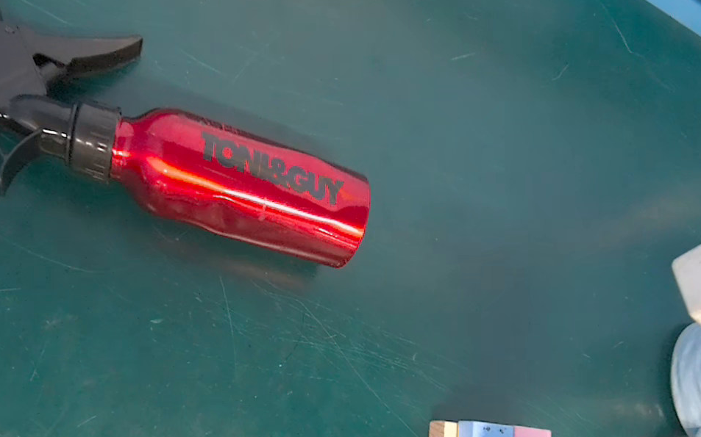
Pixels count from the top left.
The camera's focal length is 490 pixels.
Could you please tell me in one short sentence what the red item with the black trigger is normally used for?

It is normally used for spraying a liquid, such as water onto hair.

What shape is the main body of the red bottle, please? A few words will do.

Cylindrical, with a tapered neck

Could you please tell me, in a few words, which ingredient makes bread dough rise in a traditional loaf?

Yeast

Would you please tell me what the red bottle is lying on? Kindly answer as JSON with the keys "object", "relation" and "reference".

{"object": "red bottle", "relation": "on", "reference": "scratched green surface"}

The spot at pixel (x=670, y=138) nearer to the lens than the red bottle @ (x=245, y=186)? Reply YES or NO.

NO

